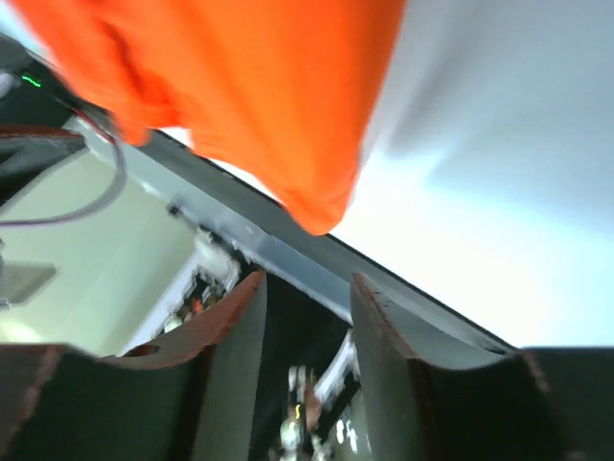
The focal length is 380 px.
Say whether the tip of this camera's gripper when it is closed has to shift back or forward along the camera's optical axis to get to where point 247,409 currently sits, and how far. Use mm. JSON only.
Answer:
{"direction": "back", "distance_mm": 39}

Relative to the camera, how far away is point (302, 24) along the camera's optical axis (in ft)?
0.390

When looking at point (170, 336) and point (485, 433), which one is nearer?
point (485, 433)

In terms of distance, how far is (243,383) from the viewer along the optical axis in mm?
103

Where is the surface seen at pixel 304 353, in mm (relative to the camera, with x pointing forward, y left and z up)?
(1001, 6, -332)

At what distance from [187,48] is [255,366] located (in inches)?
5.53

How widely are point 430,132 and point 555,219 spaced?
0.210 feet

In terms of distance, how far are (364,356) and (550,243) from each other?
0.366 ft

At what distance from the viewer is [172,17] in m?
0.160

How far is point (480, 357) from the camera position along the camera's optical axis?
6.4 centimetres

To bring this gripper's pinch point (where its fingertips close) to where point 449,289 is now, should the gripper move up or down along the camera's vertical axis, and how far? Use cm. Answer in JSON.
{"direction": "down", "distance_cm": 3.0}

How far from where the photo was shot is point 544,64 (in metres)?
0.100

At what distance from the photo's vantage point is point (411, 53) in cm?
12.1

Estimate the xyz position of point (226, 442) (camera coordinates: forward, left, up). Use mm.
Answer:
(85, 18, -49)

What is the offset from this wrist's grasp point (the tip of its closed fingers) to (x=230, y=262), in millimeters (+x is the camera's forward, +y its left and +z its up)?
(919, 217, -75)

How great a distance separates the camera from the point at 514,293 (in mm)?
235

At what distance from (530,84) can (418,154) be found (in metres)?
0.062

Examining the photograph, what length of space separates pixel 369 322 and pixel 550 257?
0.409 feet

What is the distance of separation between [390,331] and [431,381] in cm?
3.2

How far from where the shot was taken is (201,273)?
1.121 meters

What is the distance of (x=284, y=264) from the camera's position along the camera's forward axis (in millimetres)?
642

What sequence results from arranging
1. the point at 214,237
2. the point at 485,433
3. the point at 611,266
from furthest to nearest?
the point at 214,237
the point at 611,266
the point at 485,433

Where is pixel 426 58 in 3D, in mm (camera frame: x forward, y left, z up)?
(120, -39, 56)

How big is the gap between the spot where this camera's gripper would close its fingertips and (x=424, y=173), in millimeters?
77

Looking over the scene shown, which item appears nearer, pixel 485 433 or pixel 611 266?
pixel 485 433

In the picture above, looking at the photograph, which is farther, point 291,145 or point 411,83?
point 291,145

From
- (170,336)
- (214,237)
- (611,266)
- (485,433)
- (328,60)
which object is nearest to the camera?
(485,433)
